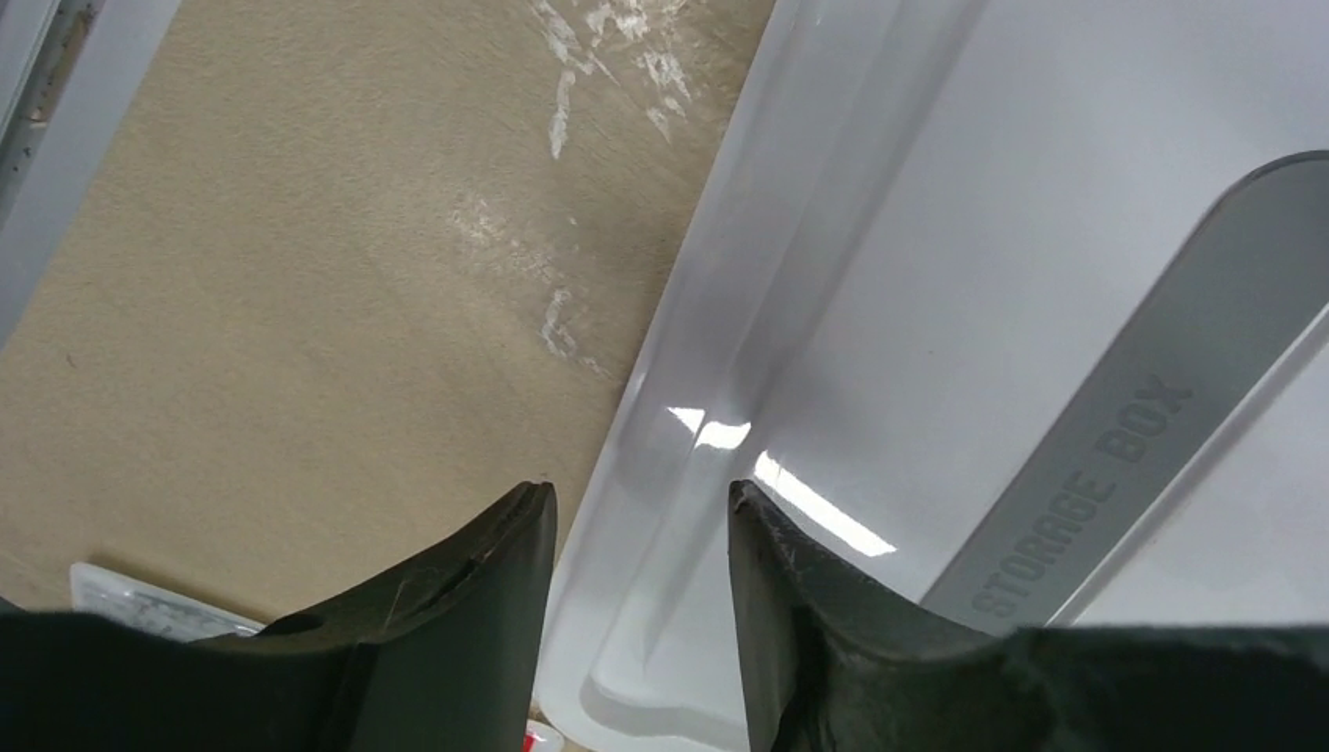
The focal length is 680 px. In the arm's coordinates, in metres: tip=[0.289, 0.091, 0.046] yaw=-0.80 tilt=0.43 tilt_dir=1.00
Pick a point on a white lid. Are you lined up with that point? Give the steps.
White lid: pixel (1003, 204)
Spot straight below the gripper: (657, 429)
Offset right in the image ~ 0.074 m
Offset up in the image ~ 0.060 m
Image right, in the arm's axes = (cos(yaw), sin(yaw)) = (cos(-0.80), sin(-0.80)) = (0.697, -0.717)
Image up, in the arm's axes = (-sin(yaw), cos(yaw)) = (0.717, 0.697)
Move = offset right * image right + offset up * image up = 0.074 * (0.697, -0.717) + 0.060 * (0.717, 0.697) = (0.095, -0.011) m
Goal = tip + move = (0.289, 0.091) + (0.095, -0.011) = (0.384, 0.080) m
Length of the move = sqrt(0.095**2 + (-0.011)**2) = 0.096 m
Lined up (within 0.02 m)? 0.096 >= 0.02, so no
